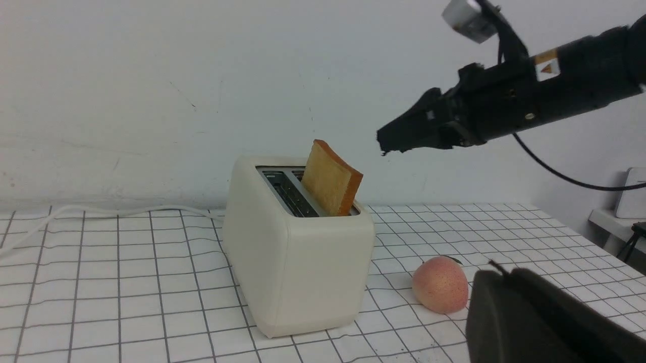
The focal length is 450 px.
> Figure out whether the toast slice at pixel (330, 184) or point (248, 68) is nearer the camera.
toast slice at pixel (330, 184)
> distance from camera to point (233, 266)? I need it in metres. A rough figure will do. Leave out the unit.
0.63
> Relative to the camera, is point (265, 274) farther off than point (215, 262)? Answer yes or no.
no
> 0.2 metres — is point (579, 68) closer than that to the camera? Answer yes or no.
no
